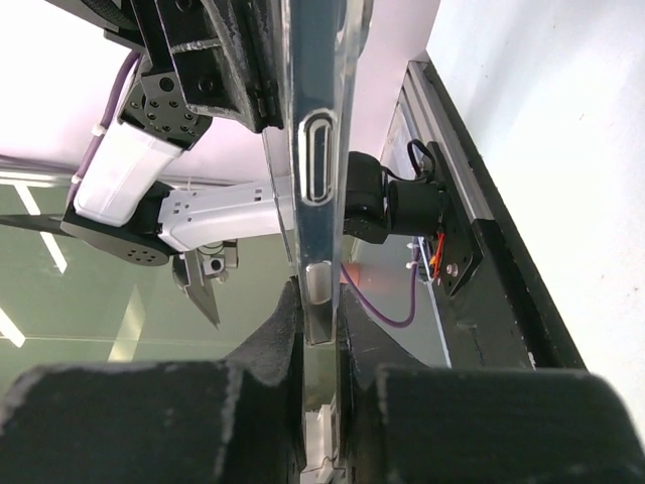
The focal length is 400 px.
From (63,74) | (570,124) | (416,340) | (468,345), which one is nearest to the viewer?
(570,124)

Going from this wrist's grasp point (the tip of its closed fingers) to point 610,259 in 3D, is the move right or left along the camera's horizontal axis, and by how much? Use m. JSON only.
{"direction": "right", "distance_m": 0.168}

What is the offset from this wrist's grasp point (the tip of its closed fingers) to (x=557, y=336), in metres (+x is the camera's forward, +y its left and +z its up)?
(0.124, -0.163, -0.047)

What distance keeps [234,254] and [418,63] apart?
1.915ft

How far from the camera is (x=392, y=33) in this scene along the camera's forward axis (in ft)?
1.99

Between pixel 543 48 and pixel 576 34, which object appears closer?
pixel 576 34

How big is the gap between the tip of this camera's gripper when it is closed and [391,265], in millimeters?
524

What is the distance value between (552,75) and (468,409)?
334mm

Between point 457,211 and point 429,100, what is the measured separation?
213mm

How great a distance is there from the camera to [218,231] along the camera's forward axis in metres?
0.45

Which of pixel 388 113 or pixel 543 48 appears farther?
pixel 388 113

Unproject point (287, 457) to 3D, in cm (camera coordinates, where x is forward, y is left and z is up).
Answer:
(6.9, 0.7, -3.8)

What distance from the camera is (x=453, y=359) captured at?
1.334ft

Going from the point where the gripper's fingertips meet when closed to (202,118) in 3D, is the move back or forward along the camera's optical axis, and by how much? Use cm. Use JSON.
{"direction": "forward", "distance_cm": 14.2}

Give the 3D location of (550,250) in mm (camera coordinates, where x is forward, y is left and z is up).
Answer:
(280, -161, -4)

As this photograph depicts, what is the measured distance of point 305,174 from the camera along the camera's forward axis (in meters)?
0.08

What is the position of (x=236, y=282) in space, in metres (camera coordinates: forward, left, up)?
(1.046, 0.240, -0.101)

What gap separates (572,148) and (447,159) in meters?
0.20

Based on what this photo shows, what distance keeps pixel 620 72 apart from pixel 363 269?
66.6 centimetres

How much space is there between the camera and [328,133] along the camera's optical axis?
0.251ft

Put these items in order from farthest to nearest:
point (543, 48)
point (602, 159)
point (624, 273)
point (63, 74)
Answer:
point (63, 74), point (543, 48), point (602, 159), point (624, 273)

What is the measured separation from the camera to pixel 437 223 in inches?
17.24

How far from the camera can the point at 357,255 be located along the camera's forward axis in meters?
0.94

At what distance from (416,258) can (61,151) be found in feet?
2.26

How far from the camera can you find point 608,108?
238 mm

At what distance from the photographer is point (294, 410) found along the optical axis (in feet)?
0.26

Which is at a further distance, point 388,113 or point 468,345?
point 388,113
